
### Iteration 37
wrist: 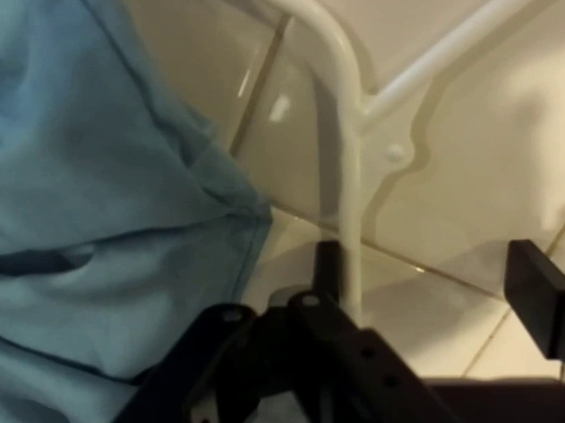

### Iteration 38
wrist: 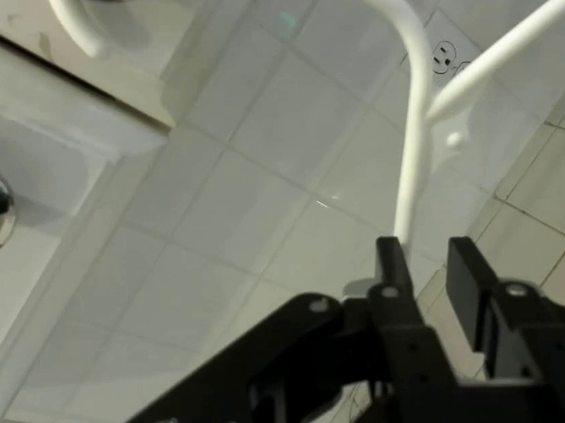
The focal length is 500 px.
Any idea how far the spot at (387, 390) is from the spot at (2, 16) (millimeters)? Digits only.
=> 130
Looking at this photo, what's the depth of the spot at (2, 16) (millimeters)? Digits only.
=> 135
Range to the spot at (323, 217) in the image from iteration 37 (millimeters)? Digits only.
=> 165
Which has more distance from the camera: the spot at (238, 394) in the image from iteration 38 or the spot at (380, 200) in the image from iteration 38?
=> spot at (380, 200) in the image from iteration 38
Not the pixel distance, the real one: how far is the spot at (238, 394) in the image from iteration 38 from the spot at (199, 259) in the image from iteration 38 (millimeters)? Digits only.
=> 432
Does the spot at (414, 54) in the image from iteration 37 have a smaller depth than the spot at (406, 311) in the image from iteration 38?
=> no
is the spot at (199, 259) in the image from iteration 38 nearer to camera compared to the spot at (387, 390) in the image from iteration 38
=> no
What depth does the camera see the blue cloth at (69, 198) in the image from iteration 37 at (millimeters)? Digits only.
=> 133
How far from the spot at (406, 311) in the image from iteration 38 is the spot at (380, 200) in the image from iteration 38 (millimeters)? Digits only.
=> 458
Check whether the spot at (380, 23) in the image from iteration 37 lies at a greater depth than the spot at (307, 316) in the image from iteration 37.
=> yes
